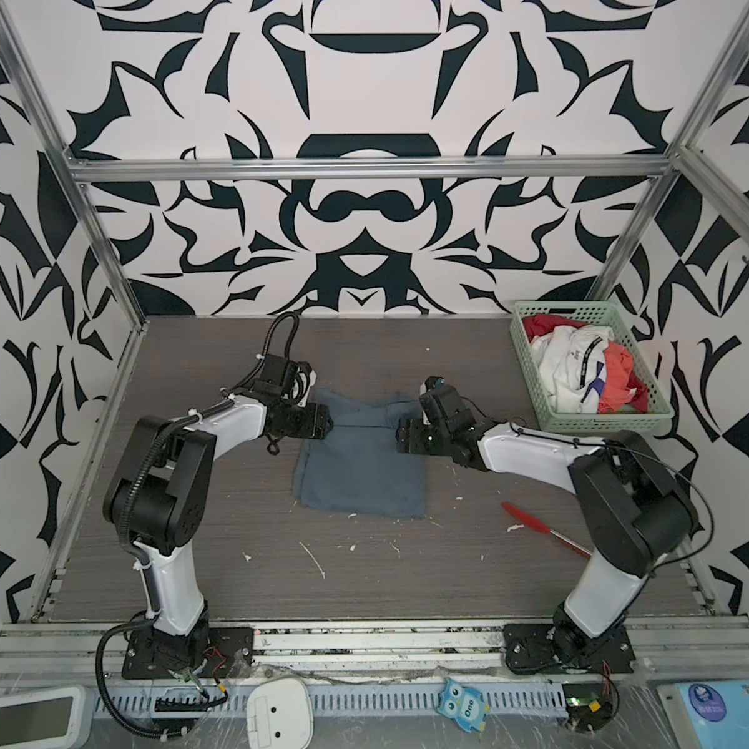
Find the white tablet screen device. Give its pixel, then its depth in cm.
(27, 714), 85.8 cm
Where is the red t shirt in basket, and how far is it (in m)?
(623, 390), 0.999 m
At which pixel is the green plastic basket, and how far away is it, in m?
(592, 347), 1.052 m
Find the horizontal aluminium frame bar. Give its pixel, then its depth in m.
(82, 169), 0.946 m
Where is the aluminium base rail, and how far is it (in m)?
(19, 655), 0.766 m
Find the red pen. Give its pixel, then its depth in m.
(510, 508), 0.889 m
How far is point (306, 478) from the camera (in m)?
0.922
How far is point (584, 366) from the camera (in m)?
1.015
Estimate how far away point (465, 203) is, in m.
1.036
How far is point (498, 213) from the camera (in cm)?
105.4
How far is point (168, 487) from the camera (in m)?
0.510
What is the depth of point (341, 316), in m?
1.280
